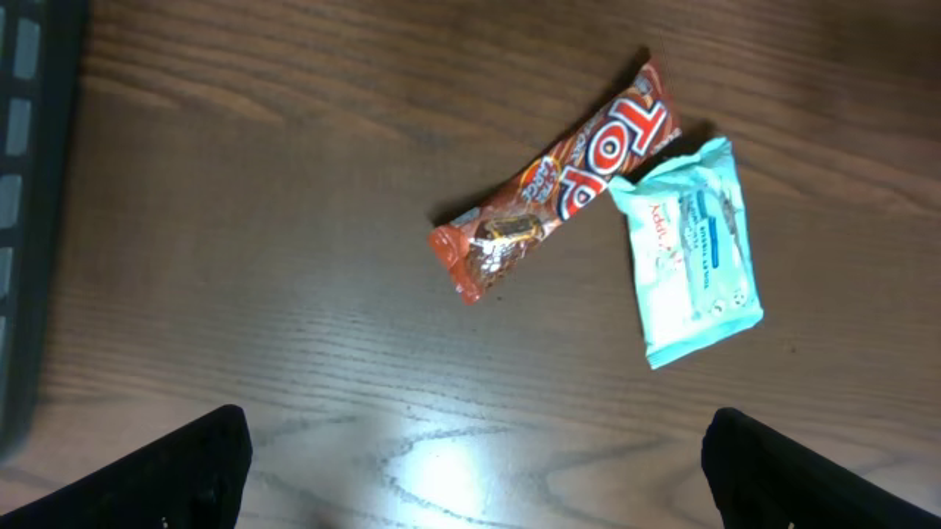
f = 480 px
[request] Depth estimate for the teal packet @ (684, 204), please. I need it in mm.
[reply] About 279 mm.
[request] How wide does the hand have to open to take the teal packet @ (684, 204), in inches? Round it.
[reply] Something like 3 in.
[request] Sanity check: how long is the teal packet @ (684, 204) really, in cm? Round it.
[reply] Around 12 cm long.
